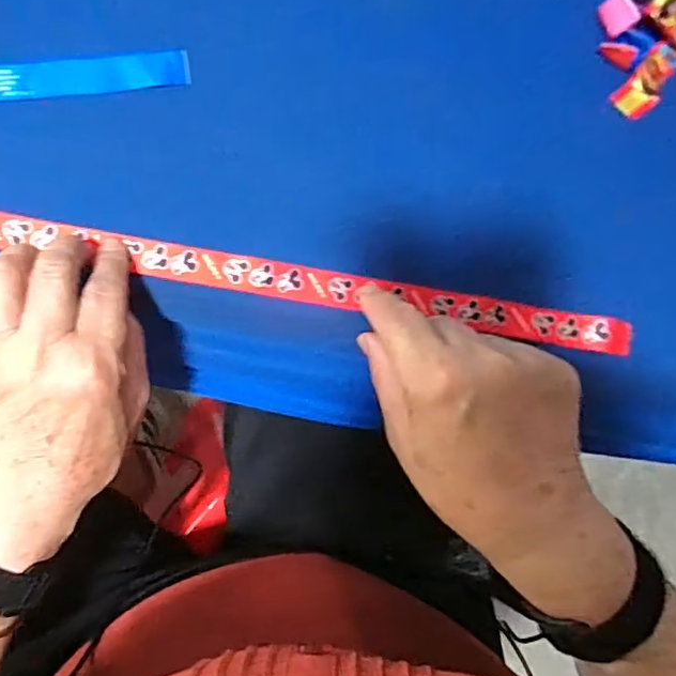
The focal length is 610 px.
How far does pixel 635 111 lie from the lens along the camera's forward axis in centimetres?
41.5

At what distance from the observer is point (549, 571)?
0.287 m

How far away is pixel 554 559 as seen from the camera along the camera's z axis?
0.286 m

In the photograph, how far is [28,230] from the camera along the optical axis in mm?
321

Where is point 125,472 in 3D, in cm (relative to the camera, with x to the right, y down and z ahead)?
(-27.8, 17.5, 73.8)

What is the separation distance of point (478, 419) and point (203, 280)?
16.7 centimetres

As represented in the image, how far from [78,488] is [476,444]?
0.192 m

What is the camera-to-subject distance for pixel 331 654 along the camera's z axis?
0.276m

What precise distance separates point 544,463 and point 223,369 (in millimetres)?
203

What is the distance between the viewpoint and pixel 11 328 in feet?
0.855

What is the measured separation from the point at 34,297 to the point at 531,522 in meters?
0.248

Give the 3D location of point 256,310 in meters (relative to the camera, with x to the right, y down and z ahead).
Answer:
(-0.056, -0.016, 0.390)

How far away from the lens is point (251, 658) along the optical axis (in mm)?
268

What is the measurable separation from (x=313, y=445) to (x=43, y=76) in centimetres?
30.6

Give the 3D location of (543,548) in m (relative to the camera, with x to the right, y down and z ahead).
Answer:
(0.088, 0.095, 0.285)

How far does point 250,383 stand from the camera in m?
0.404

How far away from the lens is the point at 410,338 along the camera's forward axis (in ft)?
0.995
